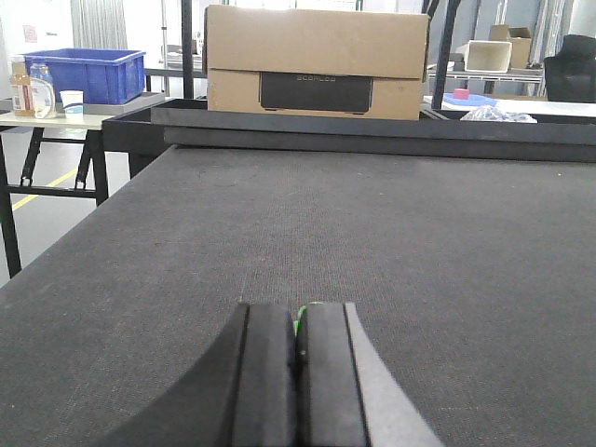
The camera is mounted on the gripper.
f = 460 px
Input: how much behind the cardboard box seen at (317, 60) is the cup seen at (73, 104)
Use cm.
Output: It's 58 cm deeper.
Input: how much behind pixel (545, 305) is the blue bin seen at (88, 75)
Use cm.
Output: It's 122 cm deeper.
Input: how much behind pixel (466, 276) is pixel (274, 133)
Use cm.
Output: It's 52 cm deeper.
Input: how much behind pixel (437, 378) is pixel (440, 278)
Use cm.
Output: It's 15 cm deeper.
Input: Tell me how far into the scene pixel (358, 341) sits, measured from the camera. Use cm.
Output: It's 10 cm away.
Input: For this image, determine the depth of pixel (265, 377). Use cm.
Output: 8 cm.
